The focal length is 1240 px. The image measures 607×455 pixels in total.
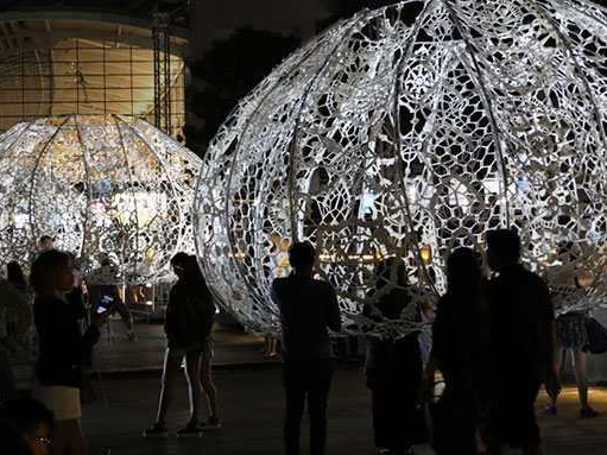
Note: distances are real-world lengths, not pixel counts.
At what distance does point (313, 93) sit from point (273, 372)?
287 inches

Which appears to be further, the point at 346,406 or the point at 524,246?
the point at 346,406

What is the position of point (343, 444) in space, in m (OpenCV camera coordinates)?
(0.33, 1.76, 10.01)

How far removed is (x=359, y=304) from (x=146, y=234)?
28.8 ft

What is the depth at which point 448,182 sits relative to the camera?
8.57 meters

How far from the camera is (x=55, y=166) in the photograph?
18.7 meters

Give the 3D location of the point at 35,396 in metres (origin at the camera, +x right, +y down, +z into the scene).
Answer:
(-1.59, 1.00, 7.35)

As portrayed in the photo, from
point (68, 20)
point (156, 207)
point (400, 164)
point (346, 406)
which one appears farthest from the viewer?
point (68, 20)

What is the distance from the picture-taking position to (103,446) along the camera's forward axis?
34.0 ft

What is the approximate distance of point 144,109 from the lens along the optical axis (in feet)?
217

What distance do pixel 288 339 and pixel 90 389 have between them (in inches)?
220

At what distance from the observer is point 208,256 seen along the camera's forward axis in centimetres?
1000

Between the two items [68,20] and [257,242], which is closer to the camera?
[257,242]

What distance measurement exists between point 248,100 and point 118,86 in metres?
55.1

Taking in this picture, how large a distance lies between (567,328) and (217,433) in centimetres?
327

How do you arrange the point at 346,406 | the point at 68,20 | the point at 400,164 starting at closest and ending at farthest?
the point at 400,164
the point at 346,406
the point at 68,20

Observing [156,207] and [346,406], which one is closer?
[346,406]

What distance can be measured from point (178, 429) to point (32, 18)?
1809 inches

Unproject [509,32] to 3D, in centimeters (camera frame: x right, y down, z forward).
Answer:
(160, -151, 959)

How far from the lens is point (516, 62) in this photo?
951 cm

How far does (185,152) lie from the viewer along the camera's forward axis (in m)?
18.1

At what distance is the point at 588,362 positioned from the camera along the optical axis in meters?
13.6

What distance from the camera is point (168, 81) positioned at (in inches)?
1183
